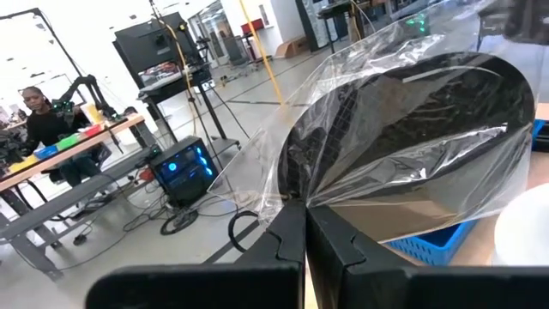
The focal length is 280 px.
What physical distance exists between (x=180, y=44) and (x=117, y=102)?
110.2 cm

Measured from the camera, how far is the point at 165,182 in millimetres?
2284

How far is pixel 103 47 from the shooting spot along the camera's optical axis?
10.847 feet

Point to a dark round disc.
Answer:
(412, 129)

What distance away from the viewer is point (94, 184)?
7.078 ft

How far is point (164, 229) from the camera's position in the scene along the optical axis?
219.6cm

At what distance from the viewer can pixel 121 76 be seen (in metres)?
3.46

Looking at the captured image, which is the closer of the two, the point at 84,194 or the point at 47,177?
the point at 84,194

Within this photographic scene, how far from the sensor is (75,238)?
261.6 centimetres

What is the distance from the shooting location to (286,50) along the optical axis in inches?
238.01

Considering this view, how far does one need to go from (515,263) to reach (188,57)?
2.63 meters

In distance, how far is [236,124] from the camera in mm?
3767

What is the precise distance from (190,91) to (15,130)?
4.982ft

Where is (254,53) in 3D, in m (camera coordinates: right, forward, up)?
(-0.506, 6.267, 2.339)

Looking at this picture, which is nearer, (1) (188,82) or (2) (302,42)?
(1) (188,82)

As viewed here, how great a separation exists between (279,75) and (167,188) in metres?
3.53

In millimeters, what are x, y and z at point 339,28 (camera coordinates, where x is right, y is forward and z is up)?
(1065, 4714, 2189)

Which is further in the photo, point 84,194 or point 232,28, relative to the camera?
point 232,28
